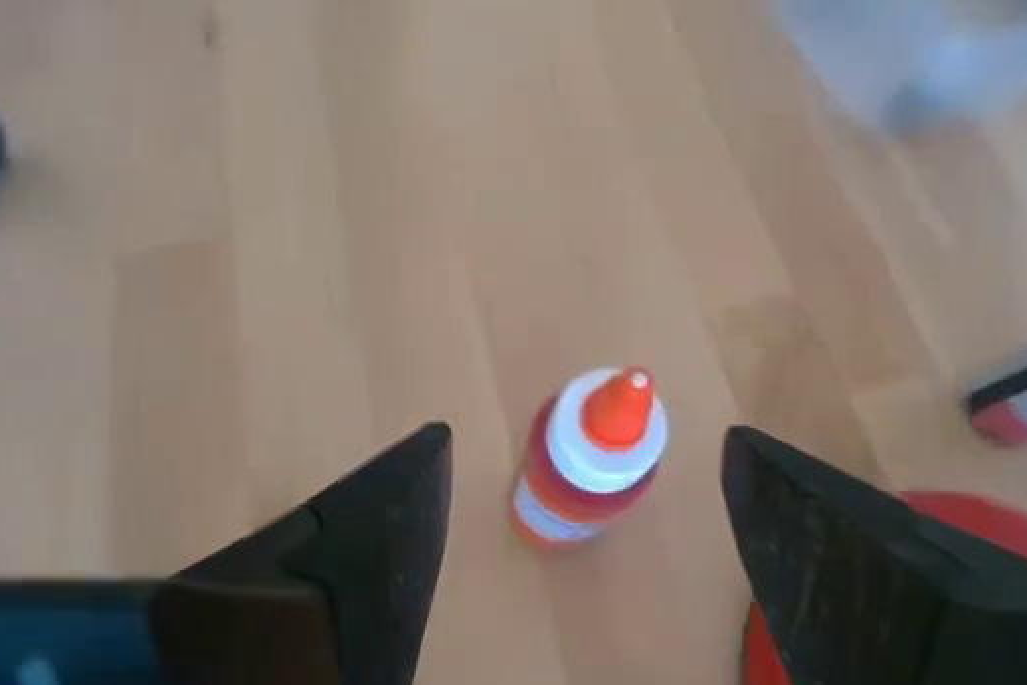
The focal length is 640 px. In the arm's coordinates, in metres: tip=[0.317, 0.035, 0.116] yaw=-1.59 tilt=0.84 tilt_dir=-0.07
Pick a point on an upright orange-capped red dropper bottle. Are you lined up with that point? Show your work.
Upright orange-capped red dropper bottle: at (586, 462)
Where the gripper would land if it went straight down: (534, 573)
Gap right in the image ≈ 0.006 m
Gap up in the image ≈ 0.012 m
Image right, in the arm's axes = (cos(yaw), sin(yaw)) = (cos(-1.59), sin(-1.59)) = (-0.019, -1.000)
Image up, in the arm's axes = (-sin(yaw), cos(yaw)) = (1.000, -0.019)
Move = gap right × image right + gap up × image up = 0.006 × (-0.019, -1.000) + 0.012 × (1.000, -0.019) = (0.012, -0.006) m
Goal = tip + move = (0.317, 0.035) + (0.012, -0.006) = (0.329, 0.029) m
Length of the move = √(0.012² + (-0.006)²) = 0.013 m
Lined up (within 0.02 m)? 0.013 < 0.02, so yes
